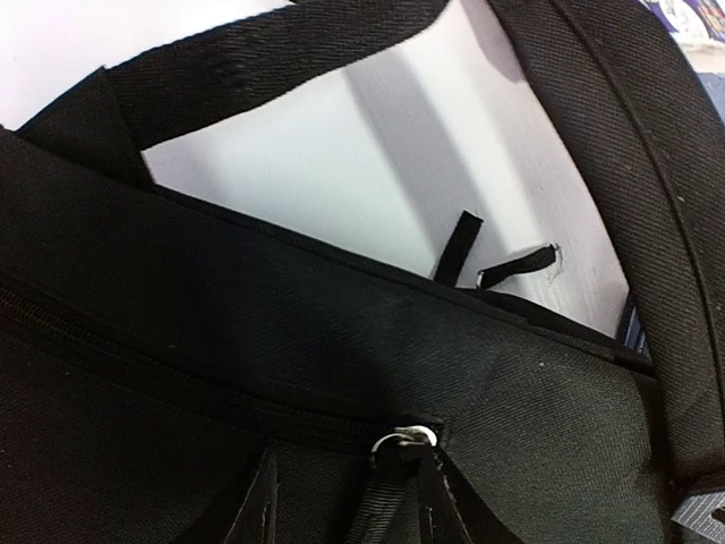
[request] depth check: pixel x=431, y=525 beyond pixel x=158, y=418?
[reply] no
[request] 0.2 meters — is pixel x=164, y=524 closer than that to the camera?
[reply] yes
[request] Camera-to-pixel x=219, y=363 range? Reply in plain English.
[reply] As far as I can tell, pixel x=219, y=363 is 0.119 meters from the camera.
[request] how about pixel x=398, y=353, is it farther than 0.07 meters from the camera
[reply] yes
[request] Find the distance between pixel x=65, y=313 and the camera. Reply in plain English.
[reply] The depth of pixel x=65, y=313 is 0.114 meters.
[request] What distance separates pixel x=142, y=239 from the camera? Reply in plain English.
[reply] Along the camera's viewing axis, pixel x=142, y=239 is 0.120 meters out.
